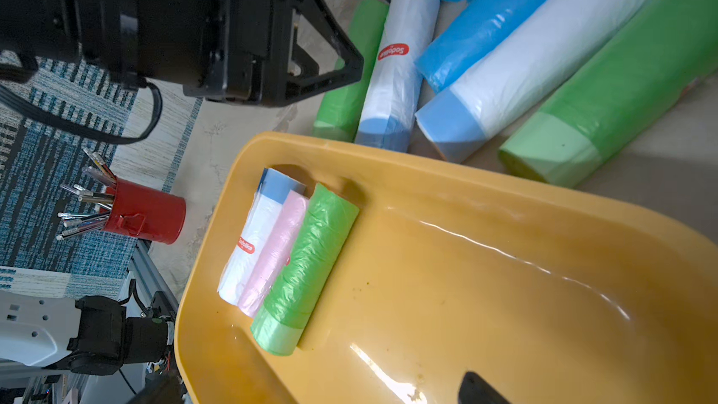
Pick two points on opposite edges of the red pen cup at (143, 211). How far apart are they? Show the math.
True size ≈ 8.6 cm
Edge pixels: (138, 237), (149, 188)
Size in pixels = sqrt((149 - 138)^2 + (237 - 188)^2) = 50 px
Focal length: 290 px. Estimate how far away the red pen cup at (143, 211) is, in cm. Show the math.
Distance = focal length * true size / size in pixels = 290 * 8.6 / 50 = 49.9 cm
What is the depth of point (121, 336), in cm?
40.2
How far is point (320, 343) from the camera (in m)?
0.274
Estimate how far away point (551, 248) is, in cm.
16.6
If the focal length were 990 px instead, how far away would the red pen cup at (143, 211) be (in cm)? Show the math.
Distance = focal length * true size / size in pixels = 990 * 8.6 / 50 = 170.3 cm
